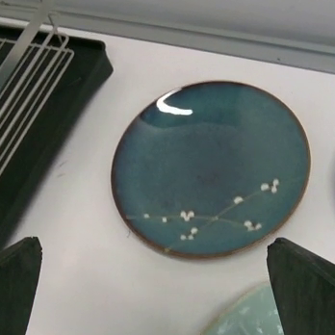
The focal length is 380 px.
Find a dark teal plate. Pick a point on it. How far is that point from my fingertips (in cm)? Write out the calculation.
Where the fingertips would meet: pixel (153, 246), depth: about 14.9 cm
Dark teal plate: pixel (212, 168), depth: about 42.1 cm
Ahead = object depth - fingertip depth = 42.1 - 14.9 = 27.2 cm
Right of the fingertips: about 5.9 cm
Down from the fingertips: about -4.7 cm
Straight-line distance = sqrt(ahead^2 + right^2 + down^2) = sqrt(27.2^2 + 5.9^2 + (-4.7)^2) = 28.2 cm
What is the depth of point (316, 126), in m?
0.419
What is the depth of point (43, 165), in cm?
46.4
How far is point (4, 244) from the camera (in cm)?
44.8
